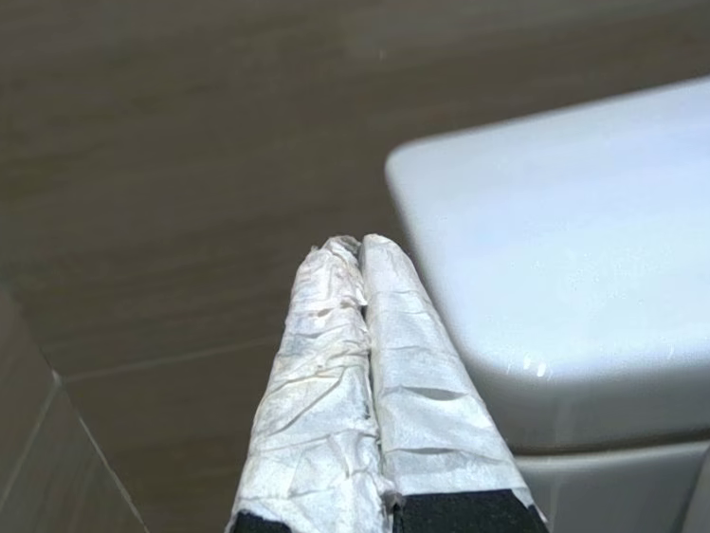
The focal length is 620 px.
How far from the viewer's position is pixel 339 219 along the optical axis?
0.42 meters

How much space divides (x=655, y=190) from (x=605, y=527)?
11.6 cm

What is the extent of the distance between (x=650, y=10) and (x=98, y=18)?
1.060ft

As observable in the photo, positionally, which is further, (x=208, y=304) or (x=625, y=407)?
(x=208, y=304)

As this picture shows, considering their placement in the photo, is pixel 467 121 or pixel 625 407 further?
pixel 467 121

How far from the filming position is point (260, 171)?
0.40 meters

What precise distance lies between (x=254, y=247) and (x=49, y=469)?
0.741 ft

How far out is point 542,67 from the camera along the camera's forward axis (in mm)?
391

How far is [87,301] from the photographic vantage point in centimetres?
43.0

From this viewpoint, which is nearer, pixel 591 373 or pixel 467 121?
pixel 591 373

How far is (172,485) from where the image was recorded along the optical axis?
53.5 centimetres

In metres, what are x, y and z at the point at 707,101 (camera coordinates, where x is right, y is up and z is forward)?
(0.154, 0.072, 0.288)

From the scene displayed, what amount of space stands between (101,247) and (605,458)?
1.140 ft

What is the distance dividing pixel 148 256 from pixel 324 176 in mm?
134

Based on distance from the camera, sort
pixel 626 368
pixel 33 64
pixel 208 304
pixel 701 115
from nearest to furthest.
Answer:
pixel 626 368, pixel 701 115, pixel 33 64, pixel 208 304

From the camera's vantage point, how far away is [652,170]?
0.24m

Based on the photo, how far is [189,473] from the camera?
1.735 ft

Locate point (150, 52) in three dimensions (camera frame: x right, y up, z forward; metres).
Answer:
(-0.121, 0.126, 0.358)

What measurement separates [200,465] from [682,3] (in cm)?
48.4

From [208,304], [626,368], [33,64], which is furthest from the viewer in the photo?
[208,304]

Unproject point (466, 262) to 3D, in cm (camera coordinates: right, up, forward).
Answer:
(3.6, 0.1, 20.8)

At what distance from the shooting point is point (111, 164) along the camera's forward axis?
0.39 metres

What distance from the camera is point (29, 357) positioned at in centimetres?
42.9
